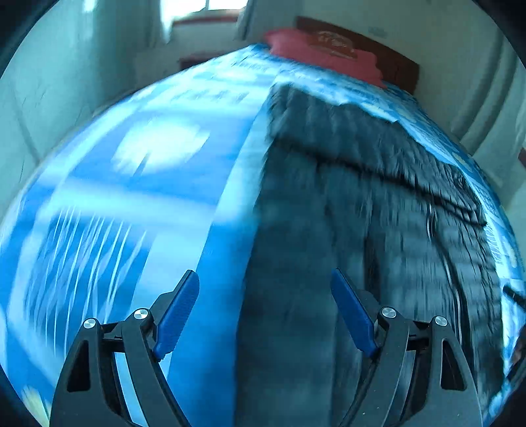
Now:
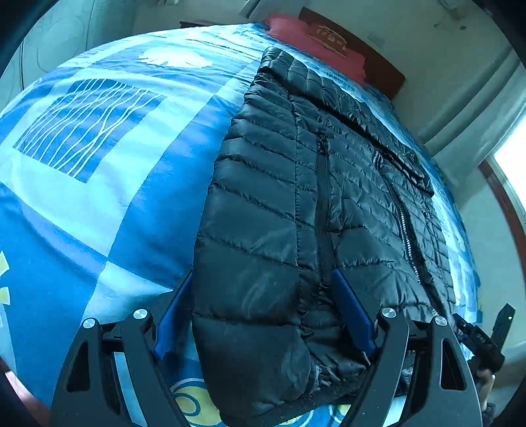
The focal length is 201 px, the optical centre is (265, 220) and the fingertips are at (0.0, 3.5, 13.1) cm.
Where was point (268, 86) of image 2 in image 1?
[286, 172]
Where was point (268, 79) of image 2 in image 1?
[284, 158]
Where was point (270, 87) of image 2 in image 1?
[289, 172]
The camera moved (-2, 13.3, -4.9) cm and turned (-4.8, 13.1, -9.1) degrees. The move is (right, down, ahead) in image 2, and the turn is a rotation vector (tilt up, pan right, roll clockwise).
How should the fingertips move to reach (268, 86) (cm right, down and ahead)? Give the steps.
Same point in image 1: (286, 172)
Lens distortion: too large to triangulate
Depth by eye ≈ 23.7 cm
Right of the camera ≈ 0.4 cm
Down from the camera ≈ -18.8 cm
From the fingertips = (right, down, depth) - fingertips = (0.4, -18.8, 23.7) - (0.0, 3.5, 13.1) = (0.4, -22.3, 10.6) cm
Between the fingers? no
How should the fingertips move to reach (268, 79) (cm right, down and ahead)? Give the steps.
Same point in image 1: (284, 158)
Lens distortion: too large to triangulate
Depth by eye ≈ 24.5 cm
Right of the camera ≈ 0.3 cm
Down from the camera ≈ -20.9 cm
From the fingertips = (right, down, depth) - fingertips = (0.3, -20.9, 24.5) - (0.0, 3.5, 13.1) = (0.3, -24.4, 11.4) cm
Between the fingers? no
